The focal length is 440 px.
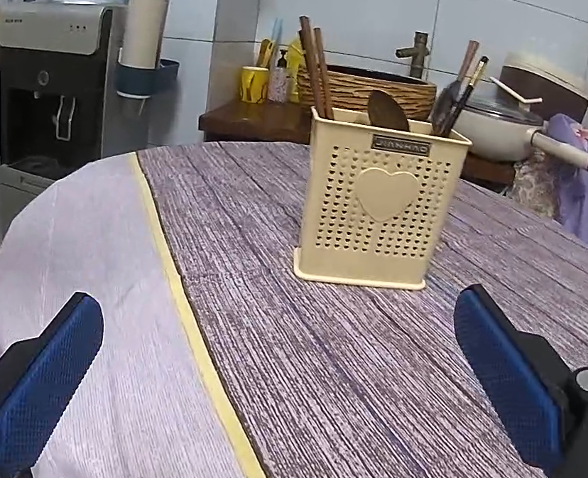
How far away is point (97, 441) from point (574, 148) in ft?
3.231

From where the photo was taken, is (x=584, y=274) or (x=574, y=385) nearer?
(x=574, y=385)

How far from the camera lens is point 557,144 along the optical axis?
835 millimetres

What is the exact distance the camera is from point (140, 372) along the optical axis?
10.68 inches

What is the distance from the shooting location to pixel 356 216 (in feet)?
1.263

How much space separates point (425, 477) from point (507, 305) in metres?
0.240

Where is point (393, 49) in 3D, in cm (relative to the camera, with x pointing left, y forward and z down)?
(-32.7, 128.6, -60.2)

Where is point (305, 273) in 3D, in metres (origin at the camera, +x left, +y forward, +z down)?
(-0.011, 0.416, 0.033)

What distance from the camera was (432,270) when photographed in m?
0.461

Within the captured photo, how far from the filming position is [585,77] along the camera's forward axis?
120.0 centimetres

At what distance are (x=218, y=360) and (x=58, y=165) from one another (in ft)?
2.803

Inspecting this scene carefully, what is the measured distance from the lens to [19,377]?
0.071 m

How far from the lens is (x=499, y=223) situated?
0.614 metres

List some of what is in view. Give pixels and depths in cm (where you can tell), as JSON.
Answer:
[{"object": "cream perforated utensil holder", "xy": [380, 207], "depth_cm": 37.9}, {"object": "water dispenser", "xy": [63, 87]}, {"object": "round table", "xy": [348, 402], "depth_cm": 27.9}]

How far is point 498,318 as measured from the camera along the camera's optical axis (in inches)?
3.71

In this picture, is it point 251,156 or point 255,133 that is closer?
point 251,156

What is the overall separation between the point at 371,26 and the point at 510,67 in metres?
0.466

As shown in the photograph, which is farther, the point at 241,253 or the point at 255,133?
the point at 255,133
